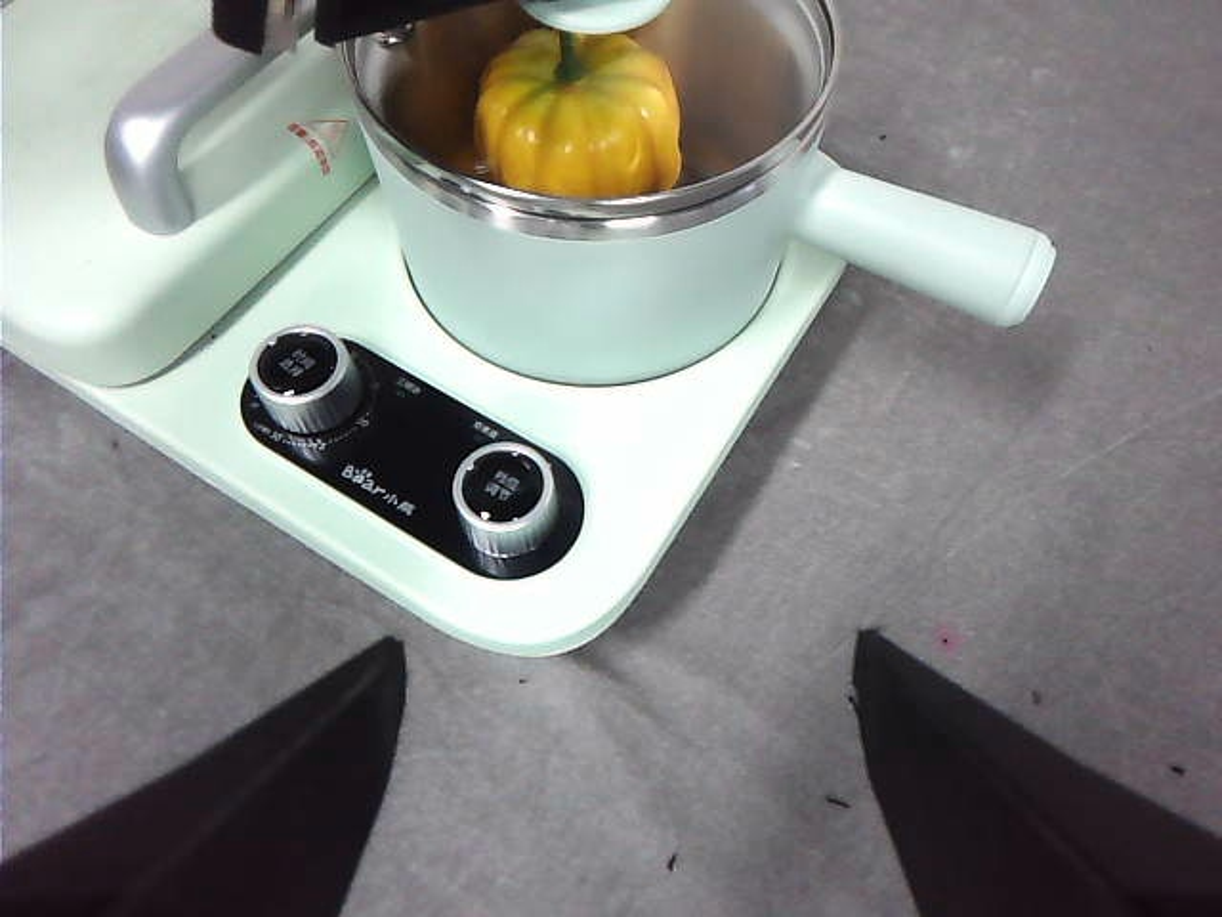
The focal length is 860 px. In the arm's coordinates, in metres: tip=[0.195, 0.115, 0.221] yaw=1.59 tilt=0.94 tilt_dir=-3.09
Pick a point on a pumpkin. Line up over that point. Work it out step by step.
Pumpkin: pixel (575, 111)
Where the gripper would land: (640, 861)
Error right in the image ≈ -0.024 m
Error up in the image ≈ 0.232 m
Image right, in the arm's axes = (cos(yaw), sin(yaw)) = (cos(1.59), sin(1.59)) = (-0.019, 1.000)
Image up, in the arm's axes = (-sin(yaw), cos(yaw)) = (-1.000, -0.019)
Move = error right × image right + error up × image up = -0.024 × (-0.019, 1.000) + 0.232 × (-1.000, -0.019) = (-0.232, -0.028) m
Goal = tip + move = (0.195, 0.115) + (-0.232, -0.028) = (-0.037, 0.087) m
Distance to move = √((-0.232)² + (-0.028)²) = 0.234 m
Lined up before the move (within 0.02 m)? 0.234 ≥ 0.02, so no
